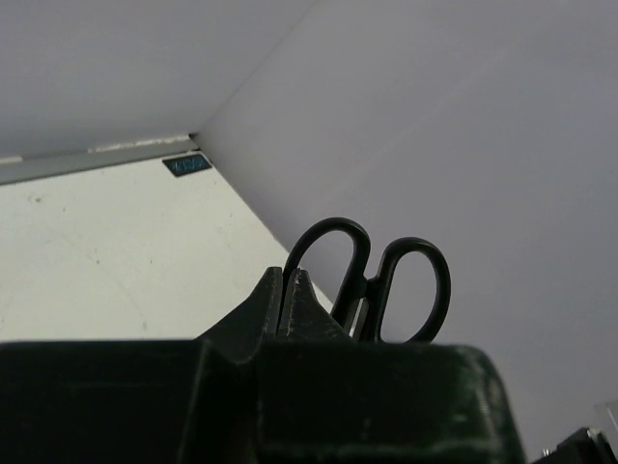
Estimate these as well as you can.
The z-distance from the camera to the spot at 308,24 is 598 millimetres.
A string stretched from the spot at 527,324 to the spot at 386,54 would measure 508 millimetres.
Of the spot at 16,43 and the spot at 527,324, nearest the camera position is the spot at 16,43.
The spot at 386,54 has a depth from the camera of 582 millimetres.
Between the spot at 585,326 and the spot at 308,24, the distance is 671 millimetres.
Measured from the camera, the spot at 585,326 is 625 millimetres away.
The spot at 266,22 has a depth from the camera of 525 millimetres.
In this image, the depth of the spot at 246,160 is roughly 694 millimetres.
